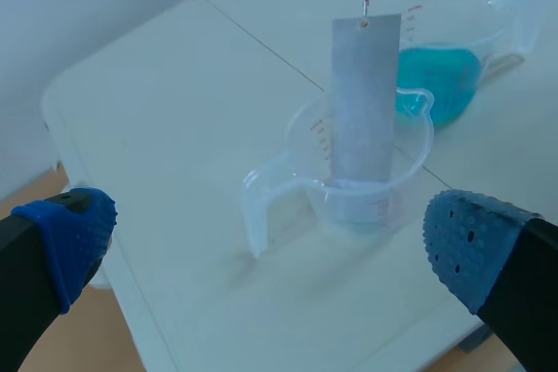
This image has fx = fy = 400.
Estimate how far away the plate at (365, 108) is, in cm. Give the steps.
Actual size ≈ 12.2 cm
Opposite edges: (361, 182), (367, 12)
Size in the image = √((367 - 361)² + (182 - 12)²) = 170 px
Depth = focal length × actual size / size in the image = 400 × 12.2 / 170 = 28.7 cm
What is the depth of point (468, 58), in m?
0.328
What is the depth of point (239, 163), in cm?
40.0
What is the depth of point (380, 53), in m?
0.266
